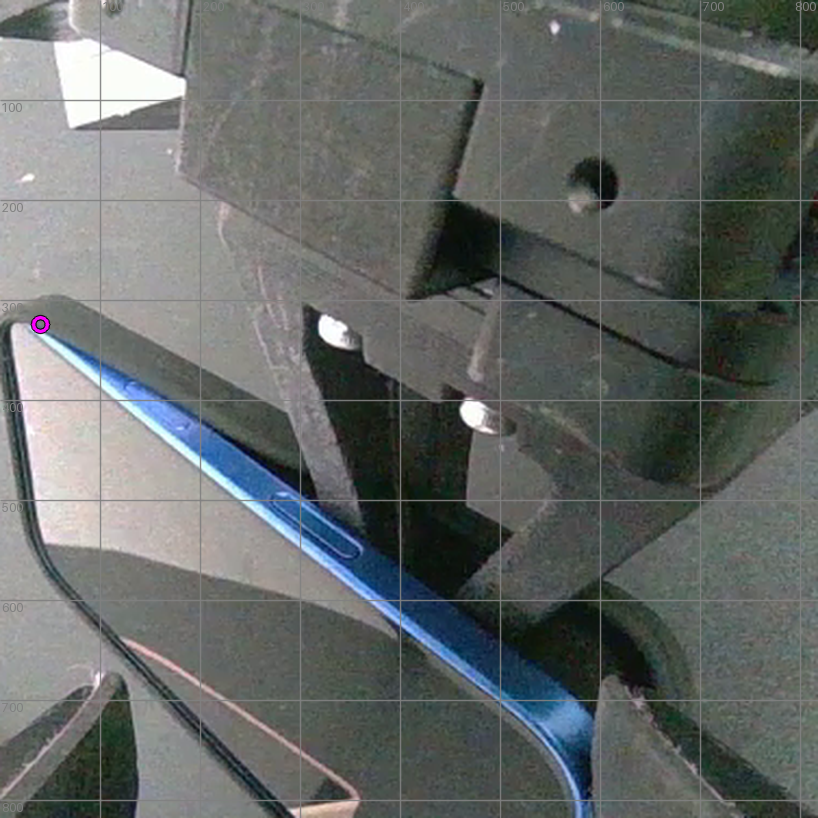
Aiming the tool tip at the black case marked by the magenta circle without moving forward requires 0.059 meters left and 0.023 meters up.
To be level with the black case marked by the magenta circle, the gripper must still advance 0.076 meters.
